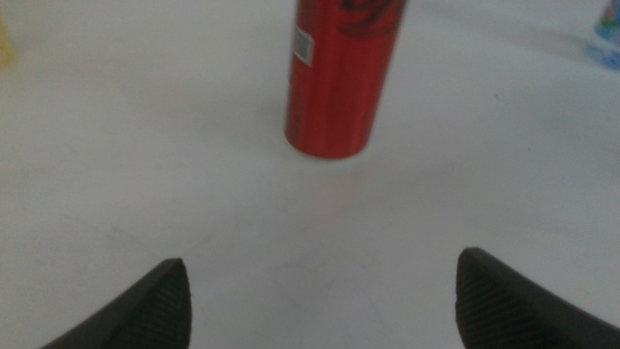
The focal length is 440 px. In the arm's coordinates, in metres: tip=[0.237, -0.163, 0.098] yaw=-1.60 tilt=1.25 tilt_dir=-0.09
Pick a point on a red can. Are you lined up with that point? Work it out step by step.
Red can: pixel (338, 79)
Where the gripper would land if lowered straight down: below the picture
Gap right in the picture ≈ 0.014 m
Gap up in the picture ≈ 0.138 m
Picture right, in the arm's axes = (cos(yaw), sin(yaw)) = (cos(-1.60), sin(-1.60)) = (-0.029, -1.000)
Picture up, in the arm's axes = (-sin(yaw), cos(yaw)) = (1.000, -0.029)
Move = gap right × picture right + gap up × picture up = 0.014 × (-0.029, -1.000) + 0.138 × (1.000, -0.029) = (0.138, -0.018) m
Target = tip + move = (0.237, -0.163) + (0.138, -0.018) = (0.375, -0.181) m
Distance to move = √(0.138² + (-0.018)²) = 0.139 m
Lined up (within 0.02 m)? 0.139 ≥ 0.02, so no
